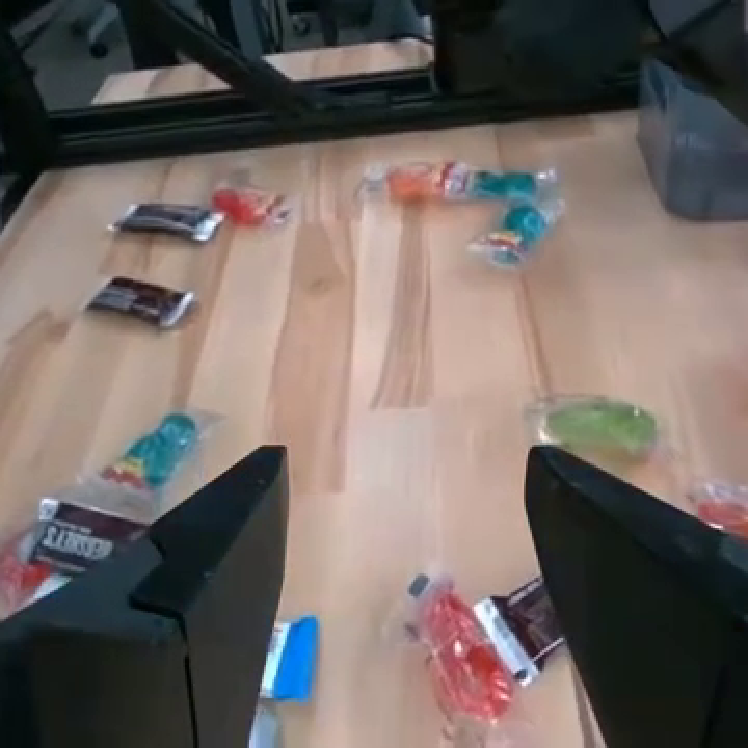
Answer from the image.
Question: Looking down the gripper's axis, how far ahead of the tips is the green twist-wrapped sweet located at [597, 424] (centimeters)?
Answer: 17.4 cm or so.

Question: Please give the three-axis offset from the jaws to the brown bar located at [84, 543]. Give it in centimeters.
Answer: Approximately 12.8 cm to the left, 11.1 cm down and 14.3 cm forward.

Question: which way to nudge the arm for the green twist-wrapped sweet located at [597, 424], left or right
Answer: The answer is right.

